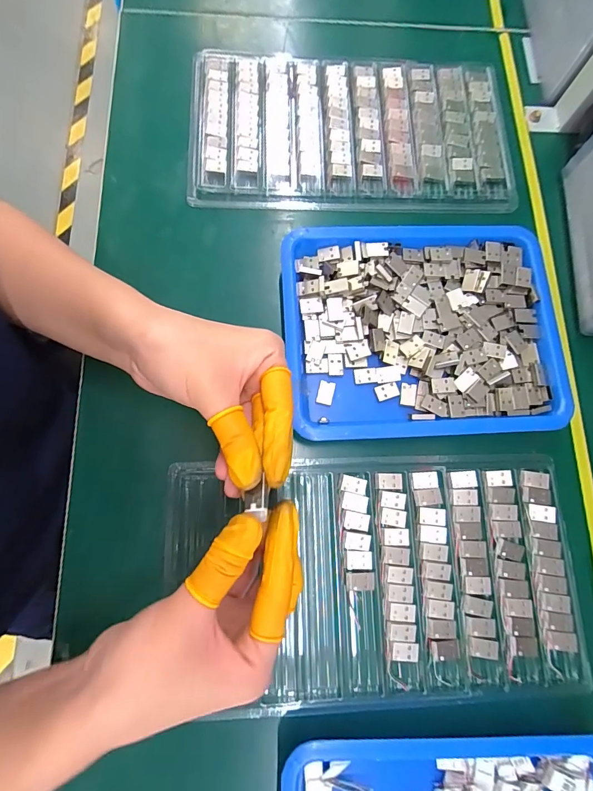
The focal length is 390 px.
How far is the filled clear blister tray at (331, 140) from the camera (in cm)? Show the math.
Edges: (189, 130), (506, 140)
True span ~ 29.1 cm
Apparent span = sqrt((506 - 189)**2 + (140 - 130)**2) = 317 px
Depth = focal length * true span / apparent span = 390 * 29.1 / 317 = 35.8 cm
